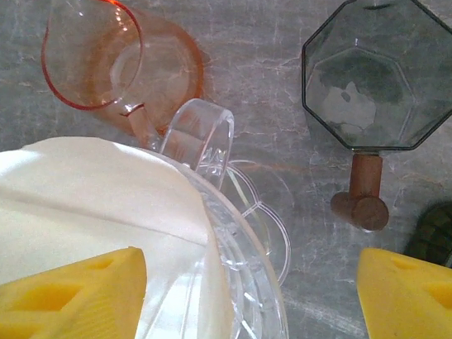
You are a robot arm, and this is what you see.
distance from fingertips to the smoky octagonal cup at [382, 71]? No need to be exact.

roughly 8 inches

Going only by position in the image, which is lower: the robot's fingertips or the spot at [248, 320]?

the spot at [248, 320]

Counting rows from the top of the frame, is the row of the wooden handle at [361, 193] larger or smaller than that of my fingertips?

smaller

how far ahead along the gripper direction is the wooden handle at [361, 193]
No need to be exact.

roughly 3 inches

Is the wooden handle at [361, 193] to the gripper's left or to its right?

right

